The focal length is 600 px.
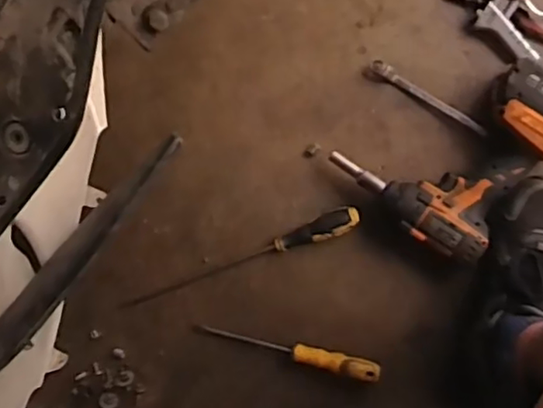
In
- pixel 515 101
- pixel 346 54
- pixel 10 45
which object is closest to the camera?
pixel 10 45

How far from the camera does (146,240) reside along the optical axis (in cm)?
82.4

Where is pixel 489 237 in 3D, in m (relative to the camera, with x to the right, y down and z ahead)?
(0.257, 0.039, 0.707)

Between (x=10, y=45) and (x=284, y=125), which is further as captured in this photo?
(x=284, y=125)

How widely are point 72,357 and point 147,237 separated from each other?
204 millimetres

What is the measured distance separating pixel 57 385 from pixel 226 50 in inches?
20.47

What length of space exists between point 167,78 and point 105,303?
323 millimetres

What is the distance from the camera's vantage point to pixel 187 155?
32.06 inches

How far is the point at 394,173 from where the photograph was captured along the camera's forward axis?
776 mm

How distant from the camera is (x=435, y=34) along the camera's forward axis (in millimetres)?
745

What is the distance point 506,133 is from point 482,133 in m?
0.027

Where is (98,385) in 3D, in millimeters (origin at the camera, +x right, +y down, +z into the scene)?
(-245, 256, 846)

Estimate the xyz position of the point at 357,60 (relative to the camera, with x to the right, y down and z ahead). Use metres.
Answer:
(0.110, -0.183, 0.767)

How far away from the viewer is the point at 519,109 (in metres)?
0.674

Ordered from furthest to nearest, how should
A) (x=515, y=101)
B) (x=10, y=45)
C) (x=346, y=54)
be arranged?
(x=346, y=54), (x=515, y=101), (x=10, y=45)

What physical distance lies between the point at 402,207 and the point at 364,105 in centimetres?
14.6

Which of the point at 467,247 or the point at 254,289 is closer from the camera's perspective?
the point at 467,247

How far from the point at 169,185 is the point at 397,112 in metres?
0.319

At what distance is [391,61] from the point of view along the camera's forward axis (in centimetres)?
76.5

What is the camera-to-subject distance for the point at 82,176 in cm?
77.3

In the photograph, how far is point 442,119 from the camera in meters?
0.752

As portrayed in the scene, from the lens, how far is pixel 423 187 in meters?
0.723

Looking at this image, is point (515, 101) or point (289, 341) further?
point (289, 341)
